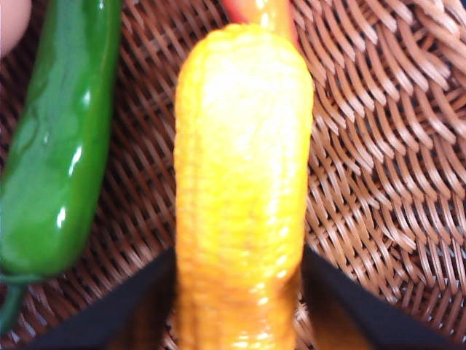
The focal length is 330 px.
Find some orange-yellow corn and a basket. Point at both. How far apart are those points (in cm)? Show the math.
Orange-yellow corn: pixel (240, 161), depth ≈ 9.4 cm
Basket: pixel (378, 183), depth ≈ 15.5 cm
Offset in the image plane ≈ 6.5 cm
Depth offset = 15.5 - 9.4 = 6.1 cm
Straight-line distance = √(offset in the image plane² + depth offset²) = √(6.5² + 6.1²) = 8.9 cm
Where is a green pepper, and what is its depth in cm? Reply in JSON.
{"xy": [59, 146], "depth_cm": 11.7}
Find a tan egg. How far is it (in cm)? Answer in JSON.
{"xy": [11, 22], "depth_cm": 12.1}
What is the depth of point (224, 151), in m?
0.094
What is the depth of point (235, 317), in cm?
9.8
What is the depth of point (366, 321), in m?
0.074
